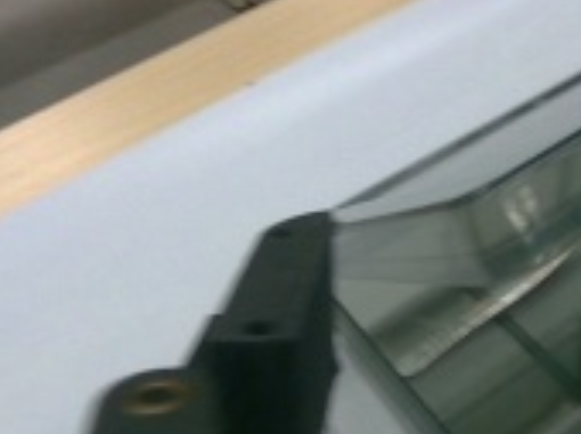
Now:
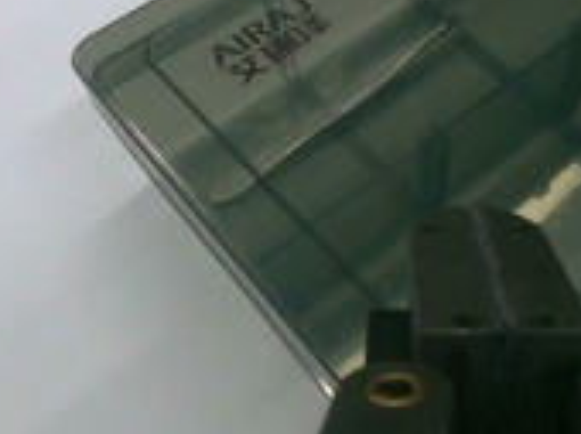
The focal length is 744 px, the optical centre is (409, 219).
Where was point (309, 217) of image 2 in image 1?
[479, 393]
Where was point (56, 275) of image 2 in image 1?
out of view
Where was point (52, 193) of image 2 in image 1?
hidden
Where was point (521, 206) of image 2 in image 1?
out of view
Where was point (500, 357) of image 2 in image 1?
on the gripper
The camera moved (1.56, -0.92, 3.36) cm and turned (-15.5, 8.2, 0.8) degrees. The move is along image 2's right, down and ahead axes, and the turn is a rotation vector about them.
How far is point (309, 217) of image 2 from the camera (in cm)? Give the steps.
In image 1: (479, 393)
Lens distortion: small
With the camera's turn undone = (479, 393) rotated by (15.5, -8.2, -0.8) degrees = (372, 188)
Parallax in x = 372 − 309 = 63 px
Pixels from centre = 372 − 409 = -37 px
Depth = (focal length × move right − pixels from centre × move ahead) ÷ parallax = (744 × 1.56 − (-37) × 3.36) ÷ 63 = (1160.64 − (-124.32)) ÷ 63 = 1284.96 ÷ 63 = 20.4 cm
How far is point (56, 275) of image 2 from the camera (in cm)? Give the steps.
In image 1: out of view, so can't triangulate
Depth ≈ 19.6 cm
